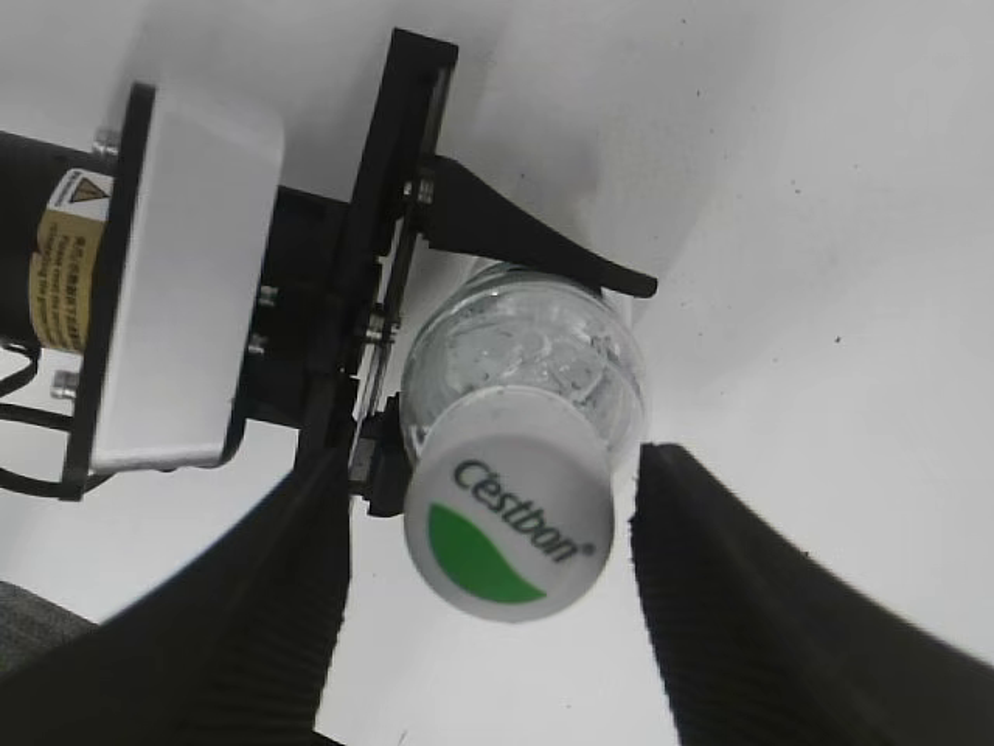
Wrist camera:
[request] How wide is the white cap at <508, 508> where the fingers would close on it?
[reply] 0.033 m
